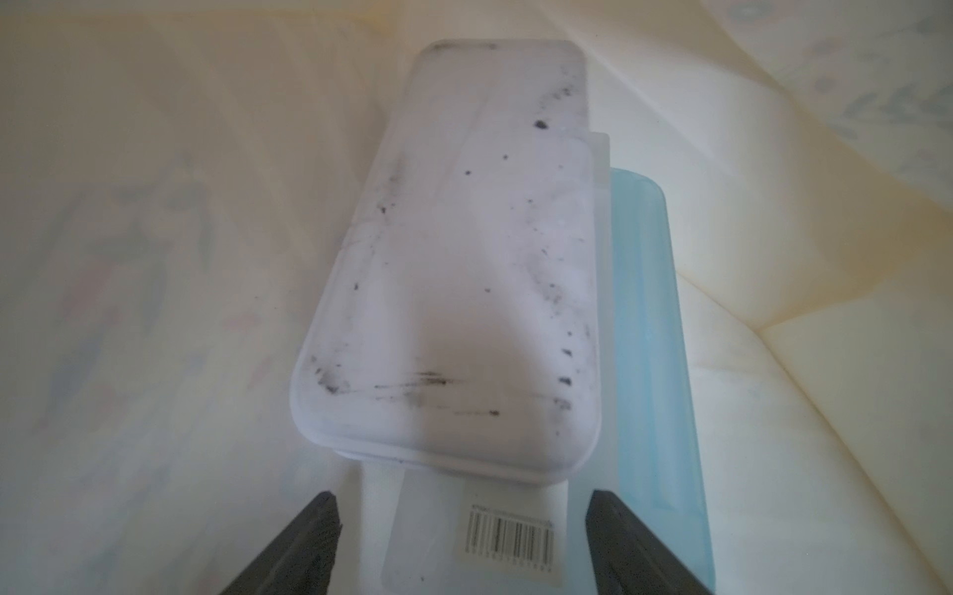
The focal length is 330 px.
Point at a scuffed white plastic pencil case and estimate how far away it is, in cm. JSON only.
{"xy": [448, 368], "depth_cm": 8.7}
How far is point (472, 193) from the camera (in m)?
0.11
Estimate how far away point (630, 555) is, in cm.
7.1
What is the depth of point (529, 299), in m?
0.10
